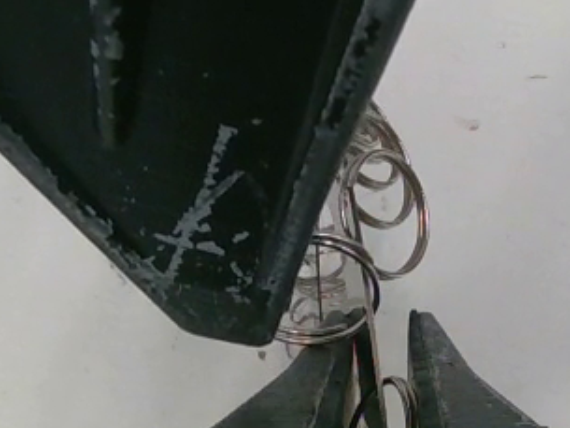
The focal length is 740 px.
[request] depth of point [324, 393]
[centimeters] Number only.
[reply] 9.8
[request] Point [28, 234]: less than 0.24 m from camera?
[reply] no
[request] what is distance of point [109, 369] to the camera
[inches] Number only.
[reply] 11.3
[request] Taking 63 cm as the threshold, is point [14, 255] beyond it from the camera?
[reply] no
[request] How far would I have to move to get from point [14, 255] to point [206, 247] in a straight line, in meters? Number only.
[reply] 0.263
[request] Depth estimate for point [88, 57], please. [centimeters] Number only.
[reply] 7.4
